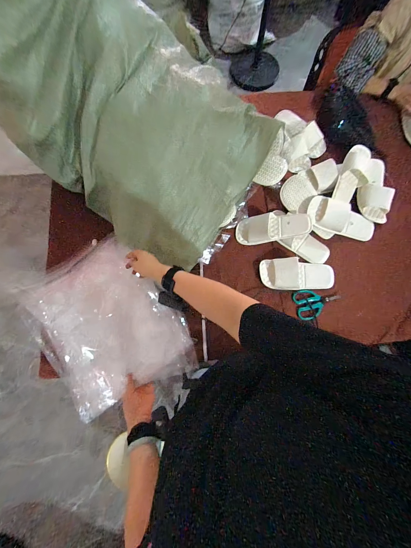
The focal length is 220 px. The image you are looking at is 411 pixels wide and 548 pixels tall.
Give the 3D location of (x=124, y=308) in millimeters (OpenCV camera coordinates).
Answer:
(-229, 98, 628)

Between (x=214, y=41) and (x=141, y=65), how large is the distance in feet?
6.62

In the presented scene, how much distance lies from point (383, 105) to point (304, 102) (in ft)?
1.00

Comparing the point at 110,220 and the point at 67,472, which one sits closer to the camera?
the point at 110,220

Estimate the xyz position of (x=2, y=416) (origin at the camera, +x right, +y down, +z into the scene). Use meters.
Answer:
(-1.251, 0.875, 1.371)

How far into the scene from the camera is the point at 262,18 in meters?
1.72

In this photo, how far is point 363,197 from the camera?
0.76 meters

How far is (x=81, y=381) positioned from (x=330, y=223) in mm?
870

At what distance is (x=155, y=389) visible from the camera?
0.60 meters

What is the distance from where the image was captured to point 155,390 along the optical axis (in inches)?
23.37

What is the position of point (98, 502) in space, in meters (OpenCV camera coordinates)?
(-0.557, 1.194, 1.163)

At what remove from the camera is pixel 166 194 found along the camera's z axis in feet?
1.89

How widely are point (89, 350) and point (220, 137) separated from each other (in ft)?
2.16

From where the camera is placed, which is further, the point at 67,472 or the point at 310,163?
the point at 67,472

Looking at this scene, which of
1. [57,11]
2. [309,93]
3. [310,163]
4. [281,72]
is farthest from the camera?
[281,72]

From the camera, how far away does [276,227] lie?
71.7cm

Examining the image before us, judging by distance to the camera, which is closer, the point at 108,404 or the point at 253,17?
the point at 108,404

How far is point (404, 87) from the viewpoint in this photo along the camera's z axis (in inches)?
32.08

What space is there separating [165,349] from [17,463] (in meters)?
1.61

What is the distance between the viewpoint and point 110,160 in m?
0.56

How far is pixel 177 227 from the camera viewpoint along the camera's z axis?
2.003ft

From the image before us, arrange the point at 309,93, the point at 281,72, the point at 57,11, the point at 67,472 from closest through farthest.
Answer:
the point at 57,11
the point at 309,93
the point at 67,472
the point at 281,72

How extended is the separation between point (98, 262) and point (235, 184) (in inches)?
17.36
